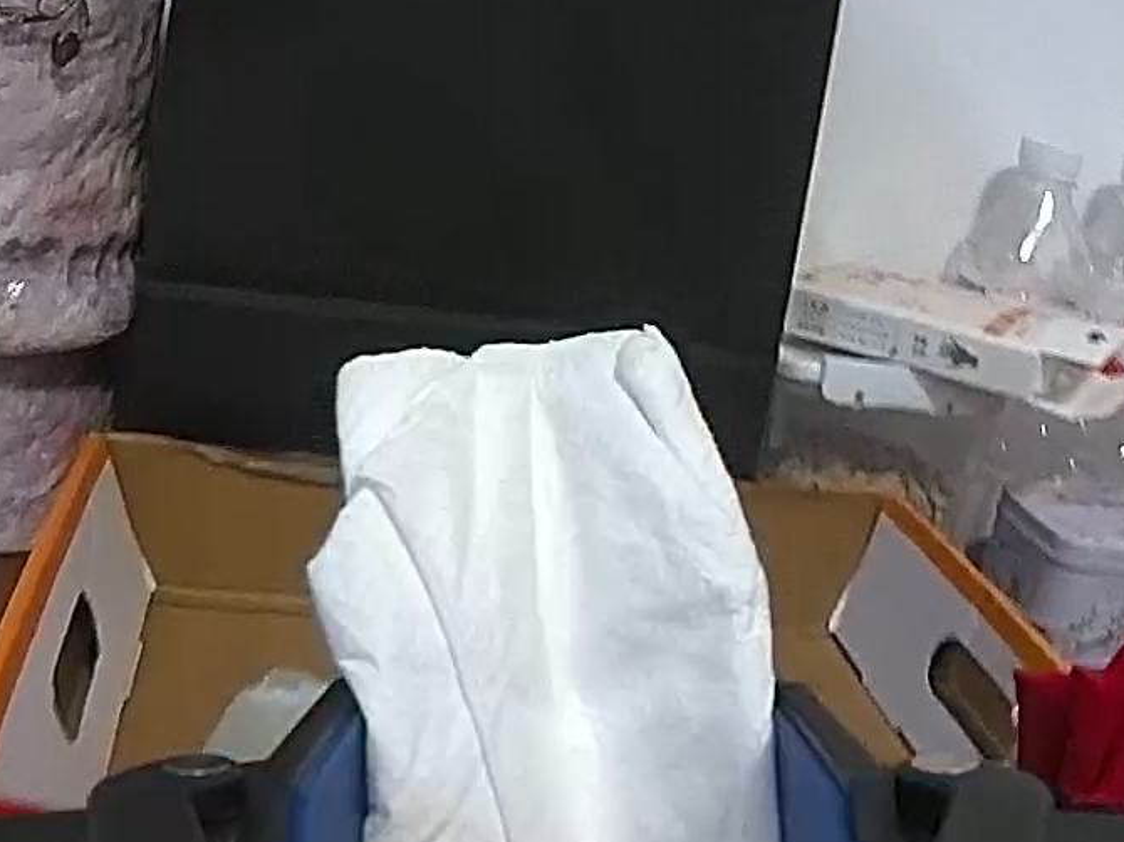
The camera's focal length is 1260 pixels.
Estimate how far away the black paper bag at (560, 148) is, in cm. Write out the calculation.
Physical size ≈ 24.6 cm
Edge pixels: (160, 87), (805, 186)
Size in pixels = √((805 − 160)² + (186 − 87)²) = 653 px
Depth = focal length × physical size ÷ size in pixels = 1260 × 24.6 ÷ 653 = 47.5 cm
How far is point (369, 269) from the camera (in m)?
0.467
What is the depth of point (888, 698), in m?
0.473
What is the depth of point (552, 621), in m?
0.143
